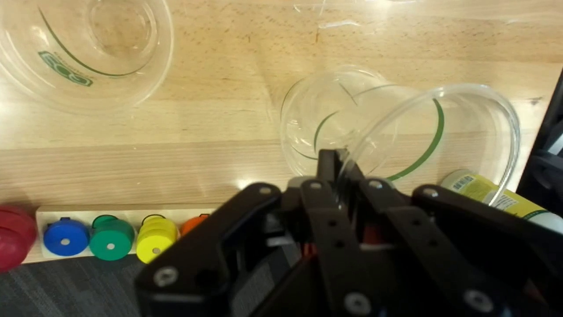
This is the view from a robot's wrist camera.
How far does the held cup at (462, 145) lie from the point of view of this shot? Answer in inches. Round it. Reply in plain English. Looking through the camera, the held cup at (462, 145) is about 16 inches away.
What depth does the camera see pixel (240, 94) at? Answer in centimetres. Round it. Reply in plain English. Along the camera's viewing axis, pixel (240, 94) is 31 centimetres out.
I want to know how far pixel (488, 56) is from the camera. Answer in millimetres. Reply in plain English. The z-distance from the camera to pixel (488, 56) is 367 millimetres.
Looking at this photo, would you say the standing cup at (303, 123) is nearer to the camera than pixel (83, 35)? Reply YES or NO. NO.
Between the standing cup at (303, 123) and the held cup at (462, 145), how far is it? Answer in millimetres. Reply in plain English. distance from the held cup at (462, 145) to the standing cup at (303, 123) is roughly 217 millimetres
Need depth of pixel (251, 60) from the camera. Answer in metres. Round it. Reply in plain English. The camera sees pixel (251, 60) at a depth of 0.30 metres.
